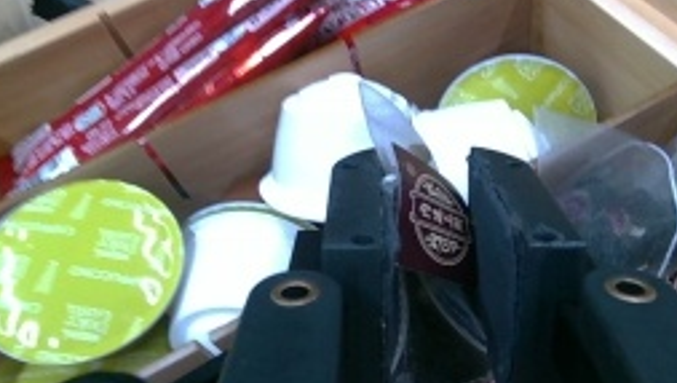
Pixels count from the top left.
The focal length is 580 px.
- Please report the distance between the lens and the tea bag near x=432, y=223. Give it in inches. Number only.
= 3.6
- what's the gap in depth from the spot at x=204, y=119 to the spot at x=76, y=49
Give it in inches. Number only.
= 1.6
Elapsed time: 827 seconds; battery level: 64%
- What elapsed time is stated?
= The stated elapsed time is 827 seconds.
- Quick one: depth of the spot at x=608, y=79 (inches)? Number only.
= 6.8
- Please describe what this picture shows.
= A black gripper holds a clear packet with a maroon label above a wooden box with compartments containing white capsules with lime-green lids, red stick packets and another transparent packet.
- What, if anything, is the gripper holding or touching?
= The gripper is holding a clear packet with a dark maroon label.
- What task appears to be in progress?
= Picking up or placing a packet.
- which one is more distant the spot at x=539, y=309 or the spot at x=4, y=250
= spot at x=4, y=250
